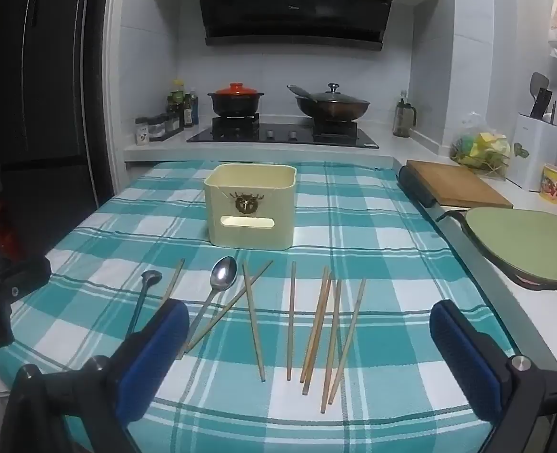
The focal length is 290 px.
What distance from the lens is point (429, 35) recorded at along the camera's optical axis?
973 mm

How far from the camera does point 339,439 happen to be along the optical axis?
8.85 inches

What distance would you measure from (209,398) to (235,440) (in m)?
0.058

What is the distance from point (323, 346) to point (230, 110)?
1.064 metres

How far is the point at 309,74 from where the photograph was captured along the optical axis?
52.79 inches

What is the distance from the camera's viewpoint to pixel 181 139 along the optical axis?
1114mm

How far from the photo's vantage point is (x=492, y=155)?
76.6 cm

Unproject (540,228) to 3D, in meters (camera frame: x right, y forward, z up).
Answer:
(0.563, 0.443, -0.012)

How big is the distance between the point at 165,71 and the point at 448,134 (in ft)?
4.353

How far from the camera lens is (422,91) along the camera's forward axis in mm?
1125

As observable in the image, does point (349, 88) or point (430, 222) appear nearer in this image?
point (430, 222)

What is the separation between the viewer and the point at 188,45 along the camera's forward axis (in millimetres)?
1298

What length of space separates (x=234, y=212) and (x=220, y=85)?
1176 millimetres

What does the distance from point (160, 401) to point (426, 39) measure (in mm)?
1506

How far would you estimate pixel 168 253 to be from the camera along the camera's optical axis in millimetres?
517

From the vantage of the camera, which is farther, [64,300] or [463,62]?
[463,62]

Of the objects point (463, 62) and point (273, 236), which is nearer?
point (273, 236)

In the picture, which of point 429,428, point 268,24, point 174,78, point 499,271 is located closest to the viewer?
point 429,428

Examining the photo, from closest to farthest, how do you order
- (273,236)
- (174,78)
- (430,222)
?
(273,236) → (430,222) → (174,78)

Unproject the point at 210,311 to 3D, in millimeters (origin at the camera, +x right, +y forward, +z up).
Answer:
(-97, 393, -120)

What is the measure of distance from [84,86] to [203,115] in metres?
0.747

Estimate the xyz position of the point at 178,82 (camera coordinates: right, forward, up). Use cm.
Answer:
(-52.4, 130.0, 71.9)

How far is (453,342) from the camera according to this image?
0.083 m
